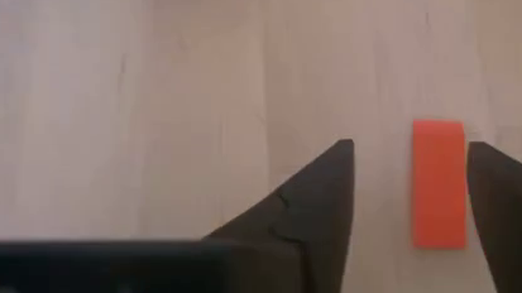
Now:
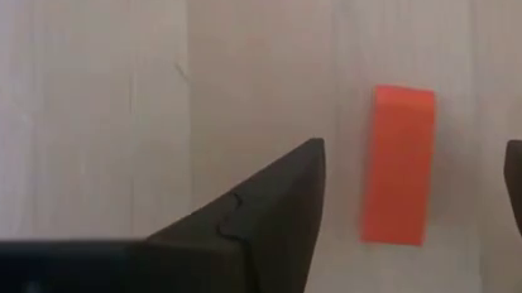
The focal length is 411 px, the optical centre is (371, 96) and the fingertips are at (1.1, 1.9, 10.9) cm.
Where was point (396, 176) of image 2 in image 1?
[437, 190]
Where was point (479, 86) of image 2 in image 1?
[493, 115]
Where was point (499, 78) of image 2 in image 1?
[509, 108]
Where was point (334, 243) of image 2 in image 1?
[392, 251]
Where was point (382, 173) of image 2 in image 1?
[426, 188]
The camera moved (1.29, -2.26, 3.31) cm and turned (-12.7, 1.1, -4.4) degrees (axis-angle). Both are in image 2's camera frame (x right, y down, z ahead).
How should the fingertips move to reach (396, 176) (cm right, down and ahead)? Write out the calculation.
In image 1: (437, 190)
Lens distortion: small
Corrected for the turn = (437, 190) rotated by (12.7, -1.1, 4.4) degrees = (424, 102)
Parallax in y = 102 - 176 = -74 px
Pixels from centre = 102 - 96 = 6 px
Depth = (focal length * move down - pixels from centre * move ahead) / parallax = (411 * (-2.26) - 6 * 3.31) / (-74) = (-928.86 - 19.86) / (-74) = -948.72 / (-74) = 12.8 cm
Right of the camera = (x - centre x) * depth / focal length = (396 - 371) * 12.8 / 411 = 0.8 cm
Down from the camera = (y - centre y) * depth / focal length = (176 - 96) * 12.8 / 411 = 2.5 cm
Offset = (right, down, depth) - fingertips = (0.8, 2.5, 12.8) - (1.1, 1.9, 10.9) = (-0.3, 0.6, 1.9) cm
Between the fingers? no
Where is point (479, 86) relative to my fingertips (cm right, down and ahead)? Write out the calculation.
In image 1: (493, 115)
Lens distortion: small
Corrected for the turn = (493, 115) rotated by (12.7, -1.1, 4.4) degrees = (488, 33)
Parallax in y = 33 - 86 = -53 px
Pixels from centre = 33 - 96 = -63 px
Depth = (focal length * move down - pixels from centre * move ahead) / parallax = (411 * (-2.26) - (-63) * 3.31) / (-53) = (-928.86 - (-208.53)) / (-53) = -720.33 / (-53) = 13.6 cm
Right of the camera = (x - centre x) * depth / focal length = (479 - 371) * 13.6 / 411 = 3.6 cm
Down from the camera = (y - centre y) * depth / focal length = (86 - 96) * 13.6 / 411 = -0.3 cm
Offset = (right, down, depth) - fingertips = (3.6, -0.3, 13.6) - (1.1, 1.9, 10.9) = (2.5, -2.2, 2.7) cm
Between the fingers? no
